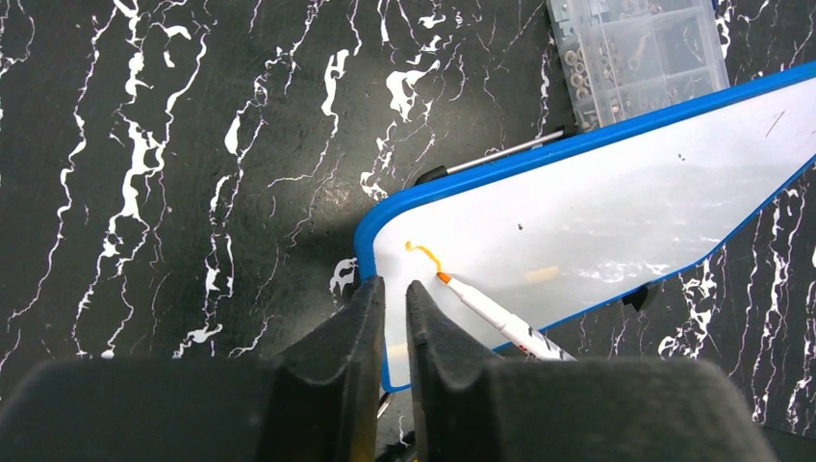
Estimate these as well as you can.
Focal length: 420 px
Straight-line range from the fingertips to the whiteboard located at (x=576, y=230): 9.9 centimeters.
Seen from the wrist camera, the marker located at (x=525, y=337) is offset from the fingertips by 5.3 centimeters right.
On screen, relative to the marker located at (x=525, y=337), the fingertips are higher.
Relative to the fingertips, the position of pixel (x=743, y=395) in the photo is lower.
